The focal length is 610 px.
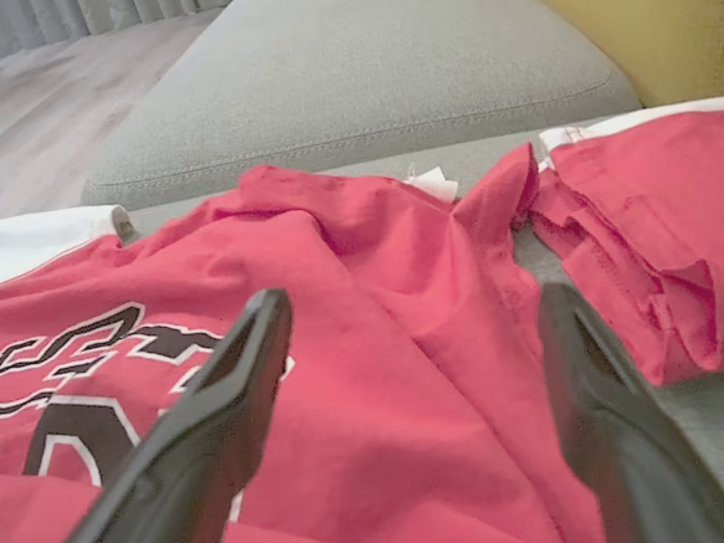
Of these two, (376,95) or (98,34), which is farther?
(98,34)

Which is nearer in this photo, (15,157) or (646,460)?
(646,460)

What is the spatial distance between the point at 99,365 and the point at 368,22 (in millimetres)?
623

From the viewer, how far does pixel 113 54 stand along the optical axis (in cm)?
291.2

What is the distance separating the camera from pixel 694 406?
0.581ft

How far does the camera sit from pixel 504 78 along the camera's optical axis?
0.552 metres

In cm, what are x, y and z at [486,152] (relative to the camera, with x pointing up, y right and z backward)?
(7.5, 7.8, -37.7)

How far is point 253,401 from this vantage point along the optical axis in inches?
3.42

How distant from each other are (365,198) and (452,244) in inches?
2.14

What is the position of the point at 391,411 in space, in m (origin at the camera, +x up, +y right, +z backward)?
(-0.041, 0.009, -0.180)

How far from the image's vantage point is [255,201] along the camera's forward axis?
0.277 m

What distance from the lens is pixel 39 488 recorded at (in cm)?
17.9

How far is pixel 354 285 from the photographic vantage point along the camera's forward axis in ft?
0.716

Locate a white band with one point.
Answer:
(696, 107)

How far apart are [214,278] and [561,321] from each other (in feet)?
0.583

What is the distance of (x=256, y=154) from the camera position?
0.559m

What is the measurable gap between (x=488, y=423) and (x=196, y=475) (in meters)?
0.113

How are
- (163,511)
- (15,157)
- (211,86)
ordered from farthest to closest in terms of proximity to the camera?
1. (15,157)
2. (211,86)
3. (163,511)
